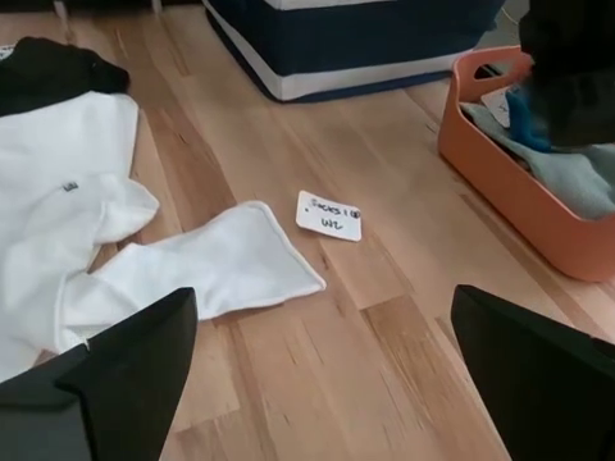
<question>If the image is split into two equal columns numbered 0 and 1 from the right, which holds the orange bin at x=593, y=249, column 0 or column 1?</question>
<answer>column 0</answer>
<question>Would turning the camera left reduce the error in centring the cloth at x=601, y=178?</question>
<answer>no</answer>
